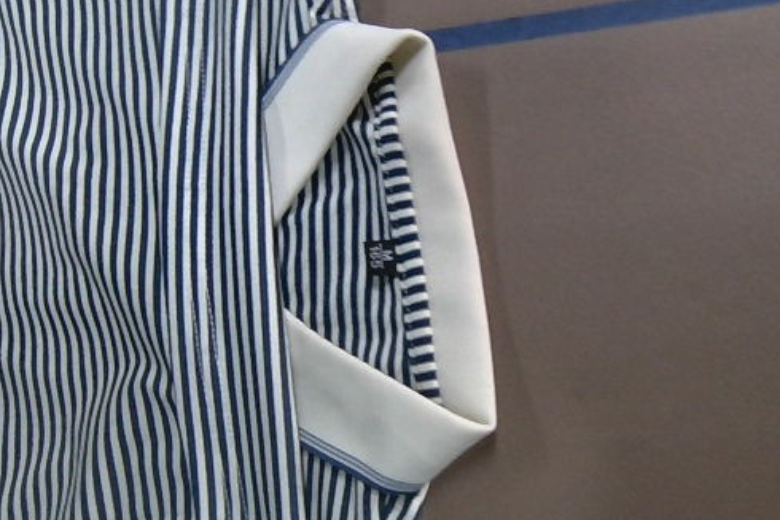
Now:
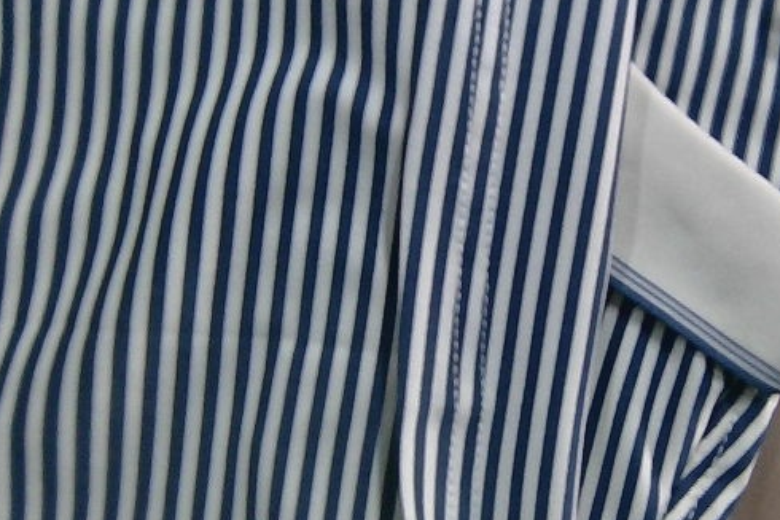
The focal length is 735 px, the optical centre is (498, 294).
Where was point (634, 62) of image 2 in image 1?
[298, 317]
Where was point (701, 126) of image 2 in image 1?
[339, 342]
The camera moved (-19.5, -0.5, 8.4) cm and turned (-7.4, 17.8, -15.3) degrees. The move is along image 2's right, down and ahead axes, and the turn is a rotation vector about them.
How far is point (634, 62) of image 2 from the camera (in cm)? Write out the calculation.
Match in image 1: (298, 317)
Lens distortion: small
Without the rotation = (298, 317) rotated by (7.4, -17.8, 15.3) degrees = (34, 122)
Parallax in x = 34 - 634 = -600 px
Pixels from centre = 34 - 498 = -464 px
Depth = (focal length * move right - pixels from centre * move ahead) / parallax = (735 * (-19.5) - (-464) * 8.4) / (-600) = (-14332.5 - (-3897.6)) / (-600) = -10434.9 / (-600) = 17.4 cm
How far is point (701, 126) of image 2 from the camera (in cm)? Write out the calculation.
Match in image 1: (339, 342)
Lens distortion: small
Without the rotation = (339, 342) rotated by (7.4, -17.8, 15.3) degrees = (80, 164)
Parallax in x = 80 - 701 = -621 px
Pixels from centre = 80 - 498 = -418 px
Depth = (focal length * move right - pixels from centre * move ahead) / parallax = (735 * (-19.5) - (-418) * 8.4) / (-621) = (-14332.5 - (-3511.2)) / (-621) = -10821.3 / (-621) = 17.4 cm
